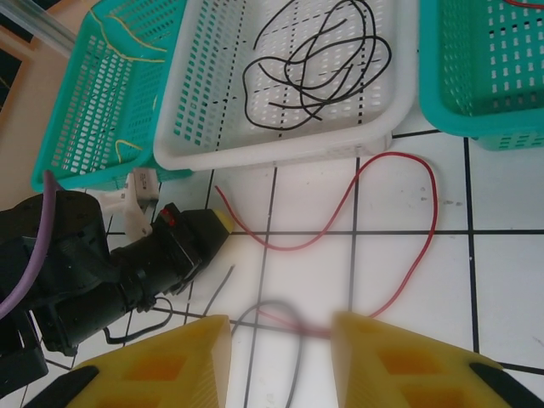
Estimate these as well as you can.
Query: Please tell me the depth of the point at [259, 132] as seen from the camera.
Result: 16.8 in
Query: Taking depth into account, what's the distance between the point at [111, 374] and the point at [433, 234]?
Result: 11.4 in
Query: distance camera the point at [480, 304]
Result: 10.3 in
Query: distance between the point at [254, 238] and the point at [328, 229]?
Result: 3.5 in
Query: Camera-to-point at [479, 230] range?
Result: 10.9 in
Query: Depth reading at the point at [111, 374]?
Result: 2.4 in
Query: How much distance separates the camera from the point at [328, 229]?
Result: 13.6 in
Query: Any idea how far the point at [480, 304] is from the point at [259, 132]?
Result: 11.8 in
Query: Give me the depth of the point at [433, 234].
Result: 11.5 in
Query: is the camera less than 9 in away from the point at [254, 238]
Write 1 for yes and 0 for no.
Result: 0
